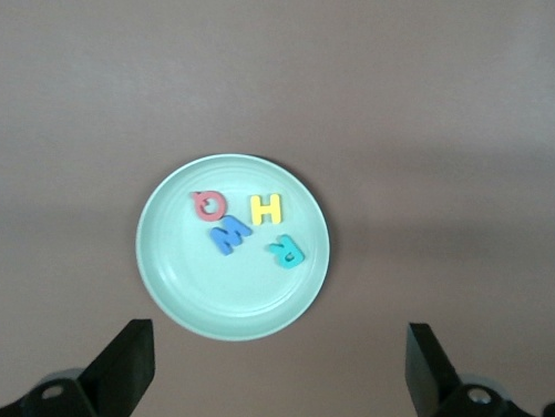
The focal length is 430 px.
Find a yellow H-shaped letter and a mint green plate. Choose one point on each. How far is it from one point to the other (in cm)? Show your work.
Yellow H-shaped letter: at (258, 210), depth ~ 45.7 cm
Mint green plate: at (234, 296), depth ~ 47.4 cm
Gap across the image ~ 10.1 cm
Depth gap = 47.4 - 45.7 = 1.7 cm
Total distance = sqrt(gap across the image**2 + depth gap**2) = sqrt(10.1**2 + 1.7**2) = 10.2 cm
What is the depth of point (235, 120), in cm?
45.4
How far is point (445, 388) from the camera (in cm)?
11.4
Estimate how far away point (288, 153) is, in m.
0.459
